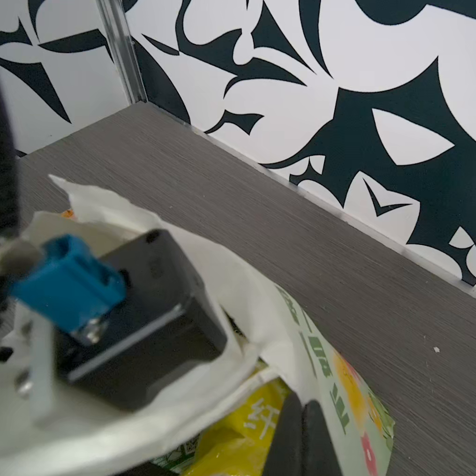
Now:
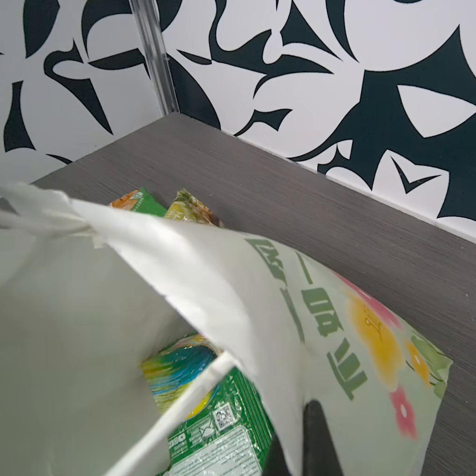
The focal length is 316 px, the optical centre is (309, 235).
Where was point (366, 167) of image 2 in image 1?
[338, 185]
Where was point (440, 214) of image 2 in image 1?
[409, 241]
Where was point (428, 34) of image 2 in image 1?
[406, 61]
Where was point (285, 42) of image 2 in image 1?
[256, 45]
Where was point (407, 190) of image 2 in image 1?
[378, 213]
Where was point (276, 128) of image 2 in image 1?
[248, 132]
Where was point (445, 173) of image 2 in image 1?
[416, 203]
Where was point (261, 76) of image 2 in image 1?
[231, 76]
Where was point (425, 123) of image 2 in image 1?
[398, 150]
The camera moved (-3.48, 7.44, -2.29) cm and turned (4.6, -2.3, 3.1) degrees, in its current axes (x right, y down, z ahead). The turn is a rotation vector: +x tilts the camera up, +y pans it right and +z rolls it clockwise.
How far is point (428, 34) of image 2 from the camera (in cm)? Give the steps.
Same point in image 1: (406, 61)
Lens distortion: small, but non-square pixels can throw off triangulation
Depth ≈ 41.2 cm
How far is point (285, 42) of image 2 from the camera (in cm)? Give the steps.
Same point in image 1: (256, 45)
Lens distortion: small, but non-square pixels can throw off triangulation
Depth ≈ 53.0 cm
